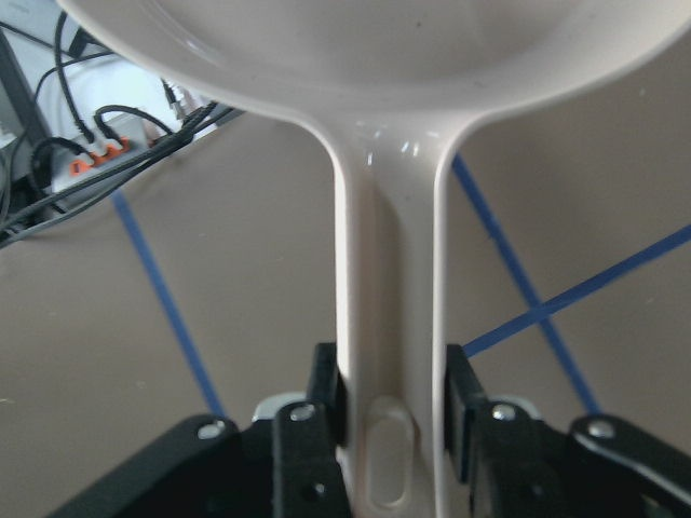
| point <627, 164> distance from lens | 0.363 metres |
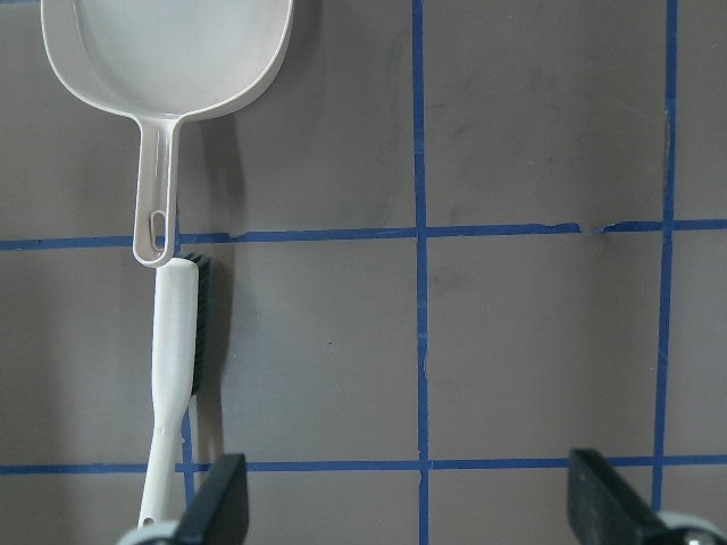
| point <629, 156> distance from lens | 0.500 metres |
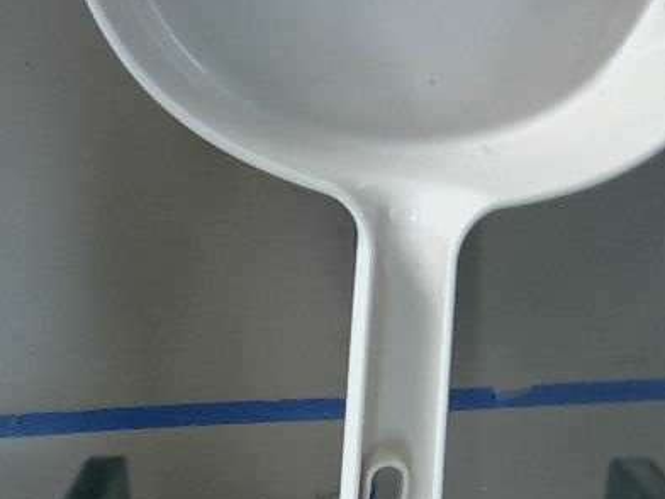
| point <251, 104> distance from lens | 0.278 metres |
